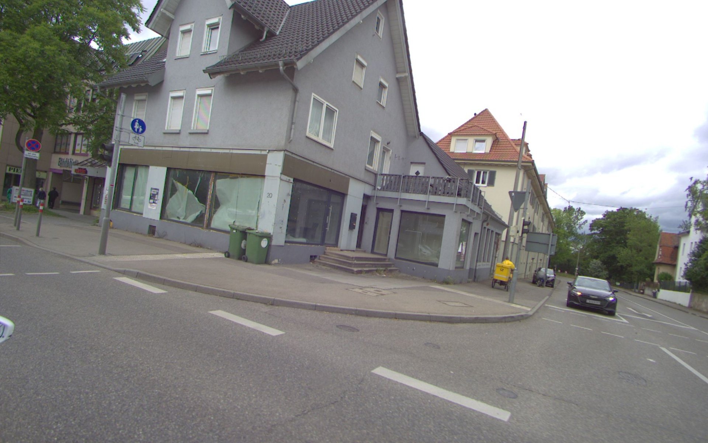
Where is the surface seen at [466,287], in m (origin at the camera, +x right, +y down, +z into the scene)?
(4.42, 2.17, 14.53)

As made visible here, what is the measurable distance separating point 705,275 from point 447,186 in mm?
32908

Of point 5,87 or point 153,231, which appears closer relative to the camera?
point 153,231

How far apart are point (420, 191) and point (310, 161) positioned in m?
5.44

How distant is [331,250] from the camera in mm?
14406

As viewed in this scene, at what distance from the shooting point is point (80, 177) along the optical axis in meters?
27.4

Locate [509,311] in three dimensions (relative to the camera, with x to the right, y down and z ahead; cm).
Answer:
(387, 193, 914)

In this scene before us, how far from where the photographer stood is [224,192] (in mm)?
13573

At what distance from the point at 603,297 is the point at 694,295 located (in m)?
31.0

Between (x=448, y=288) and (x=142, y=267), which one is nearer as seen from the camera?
(x=142, y=267)

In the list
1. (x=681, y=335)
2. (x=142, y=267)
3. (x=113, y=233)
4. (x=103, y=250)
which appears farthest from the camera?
(x=113, y=233)

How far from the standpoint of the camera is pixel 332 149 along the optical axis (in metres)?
14.1

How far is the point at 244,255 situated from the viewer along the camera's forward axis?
11.4 metres

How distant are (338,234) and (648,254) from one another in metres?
73.3

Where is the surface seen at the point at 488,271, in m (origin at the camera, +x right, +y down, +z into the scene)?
(8.12, 2.37, 22.29)

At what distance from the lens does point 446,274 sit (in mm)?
15305

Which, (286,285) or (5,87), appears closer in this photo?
(286,285)

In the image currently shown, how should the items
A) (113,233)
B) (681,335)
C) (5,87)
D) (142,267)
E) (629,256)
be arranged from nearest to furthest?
(142,267) < (681,335) < (113,233) < (5,87) < (629,256)

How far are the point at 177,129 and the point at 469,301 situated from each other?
13092 mm

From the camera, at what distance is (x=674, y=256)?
179ft

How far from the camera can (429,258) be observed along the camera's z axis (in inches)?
740

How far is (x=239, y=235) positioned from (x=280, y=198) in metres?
1.73

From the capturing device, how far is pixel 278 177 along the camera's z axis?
466 inches
